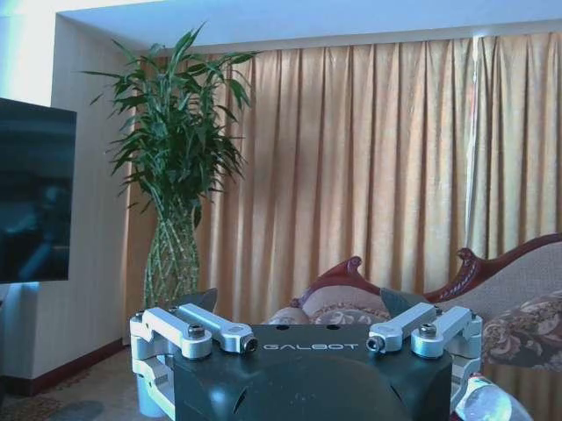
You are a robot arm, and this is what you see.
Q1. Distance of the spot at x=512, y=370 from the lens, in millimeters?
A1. 1375 mm

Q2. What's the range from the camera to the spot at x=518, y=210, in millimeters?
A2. 2218 mm

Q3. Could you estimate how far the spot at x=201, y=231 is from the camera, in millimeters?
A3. 2615 mm

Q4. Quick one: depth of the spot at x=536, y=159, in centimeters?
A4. 220.4 cm

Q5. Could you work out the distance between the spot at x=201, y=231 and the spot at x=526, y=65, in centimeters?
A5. 248.7 cm

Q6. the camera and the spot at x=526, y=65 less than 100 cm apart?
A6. no

